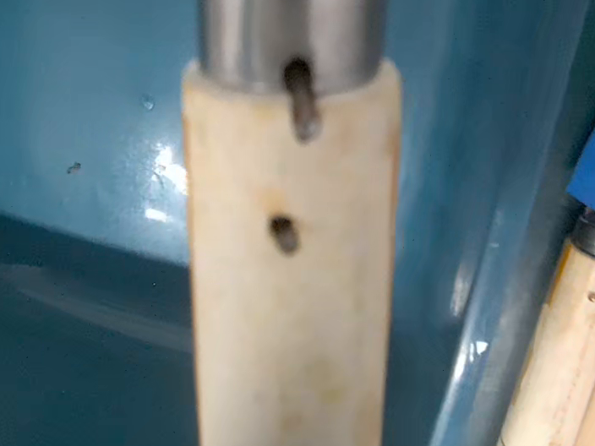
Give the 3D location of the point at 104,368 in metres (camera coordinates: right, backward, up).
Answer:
(-0.078, -0.228, -0.054)

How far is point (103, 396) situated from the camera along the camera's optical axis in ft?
0.713

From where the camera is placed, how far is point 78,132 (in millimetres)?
221

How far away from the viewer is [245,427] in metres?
0.064

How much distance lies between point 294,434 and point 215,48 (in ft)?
0.129

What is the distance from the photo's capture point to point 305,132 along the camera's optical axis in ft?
0.171

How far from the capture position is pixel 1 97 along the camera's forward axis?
0.222m

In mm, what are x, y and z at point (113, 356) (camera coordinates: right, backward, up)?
(-75, -232, -50)

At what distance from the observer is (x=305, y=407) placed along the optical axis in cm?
6.3

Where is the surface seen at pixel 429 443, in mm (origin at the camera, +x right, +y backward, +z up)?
(36, -164, -56)

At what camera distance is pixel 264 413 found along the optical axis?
6.3cm

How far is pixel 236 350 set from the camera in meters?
0.061

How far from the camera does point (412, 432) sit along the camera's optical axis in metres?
0.171
